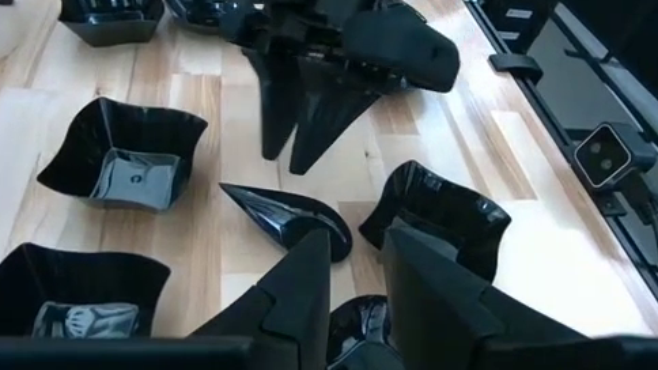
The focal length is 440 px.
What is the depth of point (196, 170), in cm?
33.7
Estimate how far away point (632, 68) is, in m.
2.049
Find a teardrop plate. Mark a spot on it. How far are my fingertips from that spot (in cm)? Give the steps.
Where the fingertips would meet: at (360, 252), depth ≈ 11.0 cm
Teardrop plate: at (290, 215), depth ≈ 30.1 cm
Ahead = object depth − fingertip depth = 30.1 − 11.0 = 19.1 cm
Right of the fingertips ≈ -3.0 cm
Down from the fingertips ≈ 0.8 cm
Distance = √(ahead² + right² + down²) = √(19.1² + (-3.0)² + 0.8²) = 19.4 cm
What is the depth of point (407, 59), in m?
0.220
